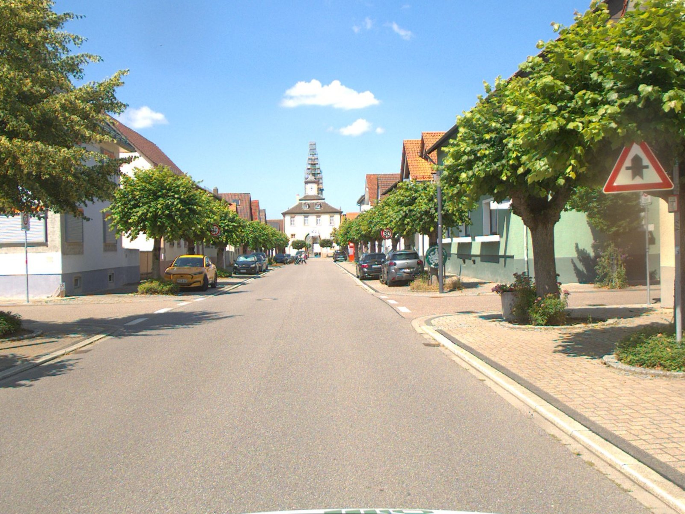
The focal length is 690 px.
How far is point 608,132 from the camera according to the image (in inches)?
301

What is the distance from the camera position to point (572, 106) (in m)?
8.43

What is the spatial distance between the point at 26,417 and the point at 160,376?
2177 mm

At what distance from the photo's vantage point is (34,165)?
12.2m

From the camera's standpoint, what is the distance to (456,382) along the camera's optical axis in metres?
8.49

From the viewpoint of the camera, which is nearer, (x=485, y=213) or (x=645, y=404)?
(x=645, y=404)

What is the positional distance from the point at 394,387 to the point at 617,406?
7.93 feet

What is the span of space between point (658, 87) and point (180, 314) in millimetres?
13697

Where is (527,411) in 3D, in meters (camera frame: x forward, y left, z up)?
(7.02, -1.88, -1.49)

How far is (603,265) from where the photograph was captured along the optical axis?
25.3 metres

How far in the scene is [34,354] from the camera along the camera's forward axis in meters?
11.8

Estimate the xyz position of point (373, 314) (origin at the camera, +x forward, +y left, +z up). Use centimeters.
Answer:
(1739, -80, -137)

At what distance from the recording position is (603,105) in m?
8.11

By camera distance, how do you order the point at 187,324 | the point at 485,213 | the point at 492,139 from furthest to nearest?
the point at 485,213, the point at 187,324, the point at 492,139

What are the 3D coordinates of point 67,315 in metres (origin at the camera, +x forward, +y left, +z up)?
(19.29, 7.68, -1.57)

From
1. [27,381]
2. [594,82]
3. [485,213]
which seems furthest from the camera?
[485,213]

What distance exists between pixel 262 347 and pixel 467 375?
3827 millimetres

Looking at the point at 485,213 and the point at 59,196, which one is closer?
the point at 59,196

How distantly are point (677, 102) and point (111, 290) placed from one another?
29.1 metres

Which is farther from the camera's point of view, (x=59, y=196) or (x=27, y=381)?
(x=59, y=196)

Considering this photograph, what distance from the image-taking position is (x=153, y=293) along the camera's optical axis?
28.5 meters

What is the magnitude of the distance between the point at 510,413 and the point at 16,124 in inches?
392

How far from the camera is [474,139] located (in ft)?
43.6
